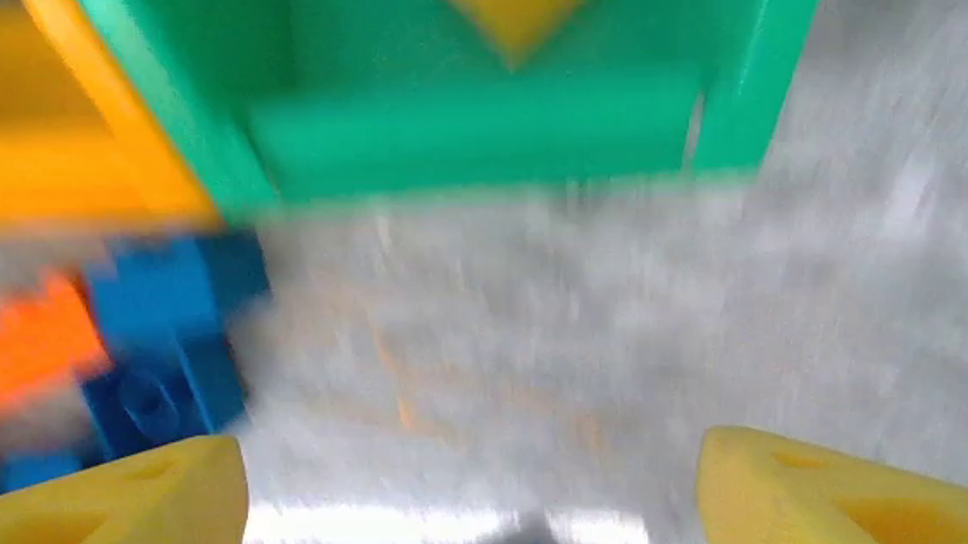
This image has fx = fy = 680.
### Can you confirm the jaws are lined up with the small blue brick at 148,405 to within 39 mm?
no

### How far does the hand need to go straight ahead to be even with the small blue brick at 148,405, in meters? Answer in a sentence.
To be level with the small blue brick at 148,405, the gripper must still advance 0.067 m.

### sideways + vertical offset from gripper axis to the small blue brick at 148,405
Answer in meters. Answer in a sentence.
Aligning the claw with the small blue brick at 148,405 in the gripper's frame takes 0.083 m left and 0.049 m down.

